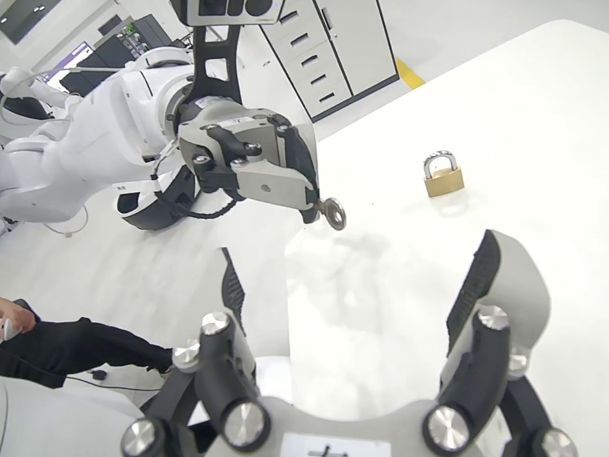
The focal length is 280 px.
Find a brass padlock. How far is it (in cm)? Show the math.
Position in the image: (443, 181)
Edge pixels: (425, 177), (459, 168)
Apparent size = sqrt((459 - 425)**2 + (177 - 168)**2) = 35 px
True size ~ 4.0 cm
Depth = focal length * true size / apparent size = 280 * 4.0 / 35 = 32.0 cm
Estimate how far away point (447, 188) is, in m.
0.347
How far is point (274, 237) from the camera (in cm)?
153.3
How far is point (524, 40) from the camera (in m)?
0.466
